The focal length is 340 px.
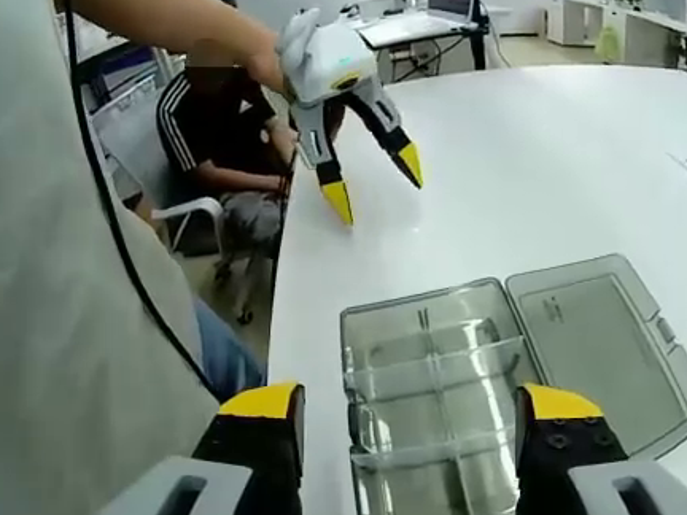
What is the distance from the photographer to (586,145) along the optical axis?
37.0 cm

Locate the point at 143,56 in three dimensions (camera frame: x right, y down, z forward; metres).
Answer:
(-1.555, -1.415, 1.827)

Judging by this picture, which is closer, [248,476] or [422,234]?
[248,476]

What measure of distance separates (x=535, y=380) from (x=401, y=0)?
9.403ft

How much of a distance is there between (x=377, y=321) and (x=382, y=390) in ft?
0.17

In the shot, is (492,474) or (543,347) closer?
(492,474)

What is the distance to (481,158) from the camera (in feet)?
1.33

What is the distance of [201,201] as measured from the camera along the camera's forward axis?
0.91m

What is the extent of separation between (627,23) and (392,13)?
251.4 centimetres

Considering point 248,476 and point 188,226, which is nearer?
point 248,476

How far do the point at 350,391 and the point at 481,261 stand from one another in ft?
0.57

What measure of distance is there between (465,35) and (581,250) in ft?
2.20

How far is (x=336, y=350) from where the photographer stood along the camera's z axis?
0.27 m

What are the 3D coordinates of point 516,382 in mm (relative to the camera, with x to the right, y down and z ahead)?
(117, 90, 201)

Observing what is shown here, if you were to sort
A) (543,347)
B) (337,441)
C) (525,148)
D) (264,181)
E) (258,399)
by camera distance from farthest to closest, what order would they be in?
(264,181), (525,148), (337,441), (543,347), (258,399)

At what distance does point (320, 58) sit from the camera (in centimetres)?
23.3

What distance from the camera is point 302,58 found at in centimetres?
23.4

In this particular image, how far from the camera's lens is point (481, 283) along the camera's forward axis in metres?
0.22

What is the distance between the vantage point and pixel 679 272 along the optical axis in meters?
0.20

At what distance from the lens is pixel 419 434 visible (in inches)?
8.02

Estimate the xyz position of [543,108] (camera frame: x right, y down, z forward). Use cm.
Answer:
(34.1, -26.1, 46.9)

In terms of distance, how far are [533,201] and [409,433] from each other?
0.28 m

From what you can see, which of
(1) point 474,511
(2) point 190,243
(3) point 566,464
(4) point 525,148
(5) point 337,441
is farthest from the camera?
(2) point 190,243
